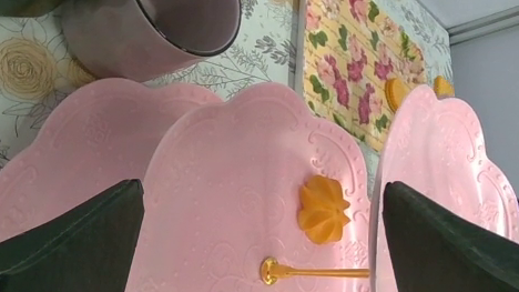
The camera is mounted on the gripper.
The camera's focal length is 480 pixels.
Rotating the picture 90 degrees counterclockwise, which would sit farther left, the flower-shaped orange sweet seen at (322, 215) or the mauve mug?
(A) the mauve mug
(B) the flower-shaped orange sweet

(A) the mauve mug

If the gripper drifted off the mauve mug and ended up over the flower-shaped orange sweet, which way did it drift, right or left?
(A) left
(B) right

(B) right

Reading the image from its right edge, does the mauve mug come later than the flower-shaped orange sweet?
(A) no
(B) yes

(B) yes

